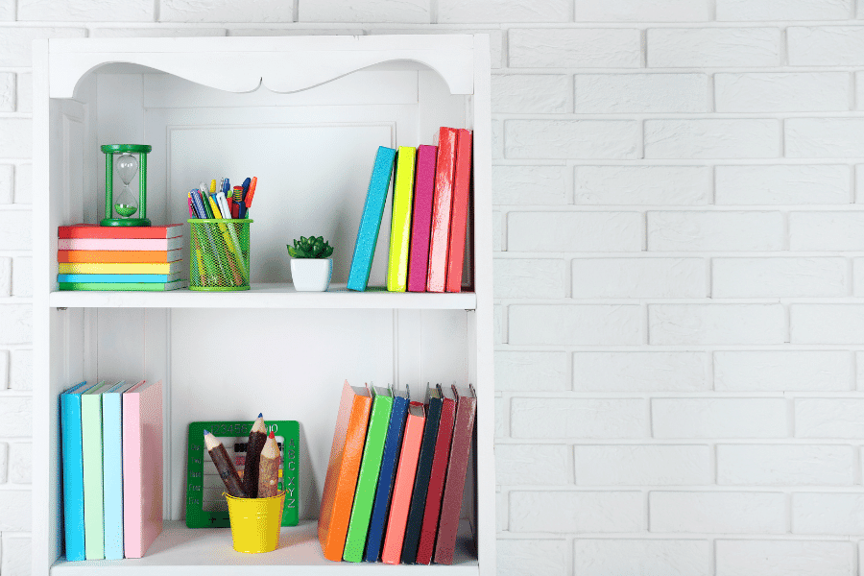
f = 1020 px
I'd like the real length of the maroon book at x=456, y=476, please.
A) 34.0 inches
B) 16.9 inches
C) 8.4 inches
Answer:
C
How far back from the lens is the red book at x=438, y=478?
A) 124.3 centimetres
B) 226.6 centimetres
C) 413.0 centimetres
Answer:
A
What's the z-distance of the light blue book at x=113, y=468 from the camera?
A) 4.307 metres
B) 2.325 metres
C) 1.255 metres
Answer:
C
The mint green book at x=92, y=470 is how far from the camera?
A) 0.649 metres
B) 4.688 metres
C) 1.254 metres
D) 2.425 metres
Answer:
C
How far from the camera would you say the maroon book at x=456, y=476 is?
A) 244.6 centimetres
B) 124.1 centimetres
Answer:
B
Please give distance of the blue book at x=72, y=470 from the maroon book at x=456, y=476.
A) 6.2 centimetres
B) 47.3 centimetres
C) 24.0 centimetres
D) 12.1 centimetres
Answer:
B
